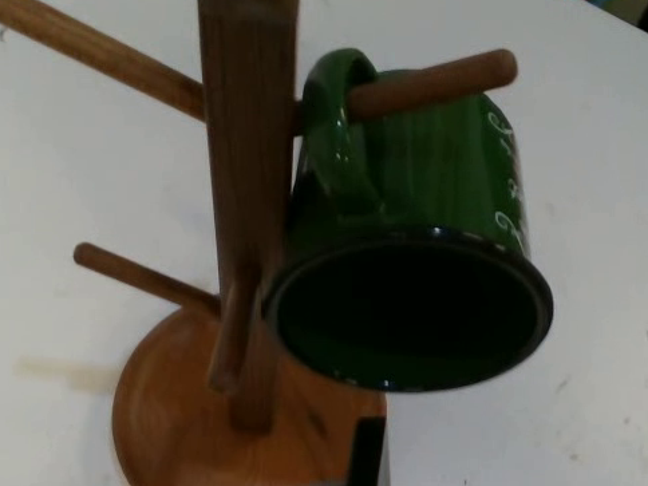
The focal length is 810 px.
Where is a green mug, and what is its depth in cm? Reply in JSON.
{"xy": [409, 291], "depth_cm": 29.6}
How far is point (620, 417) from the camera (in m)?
0.504
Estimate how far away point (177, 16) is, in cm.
60.0
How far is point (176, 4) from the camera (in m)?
0.606
